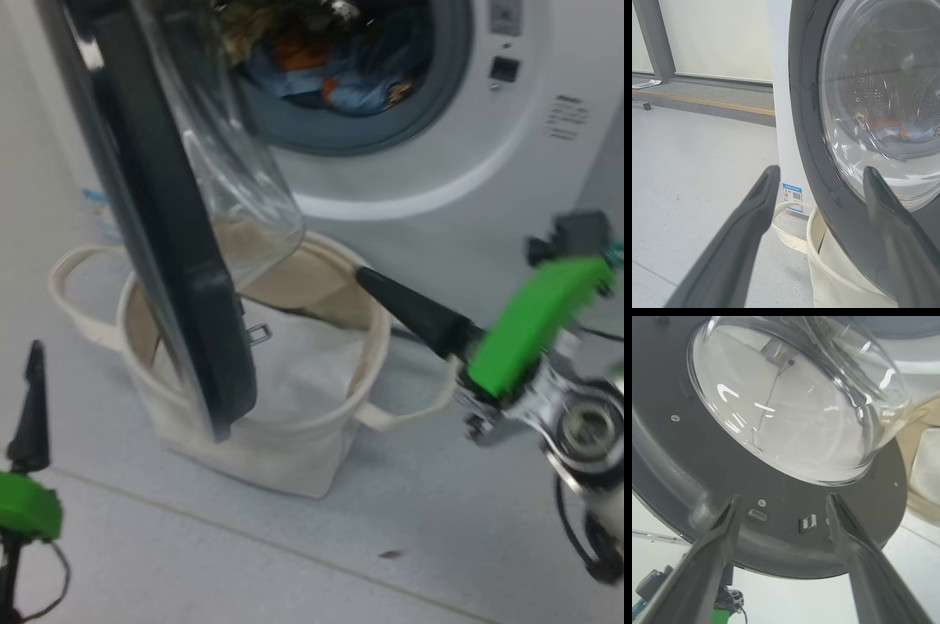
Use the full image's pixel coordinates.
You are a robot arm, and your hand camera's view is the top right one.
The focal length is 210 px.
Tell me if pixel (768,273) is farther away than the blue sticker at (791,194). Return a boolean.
False
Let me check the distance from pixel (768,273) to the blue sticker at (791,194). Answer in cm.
Around 22.4 cm.
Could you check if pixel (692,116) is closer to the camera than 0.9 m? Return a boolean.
False
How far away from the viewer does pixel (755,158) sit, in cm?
111.2 cm.
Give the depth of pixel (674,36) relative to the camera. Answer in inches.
The camera is 75.3 in from pixel (674,36).
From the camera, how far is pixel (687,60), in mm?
I'd estimate 1995 mm.
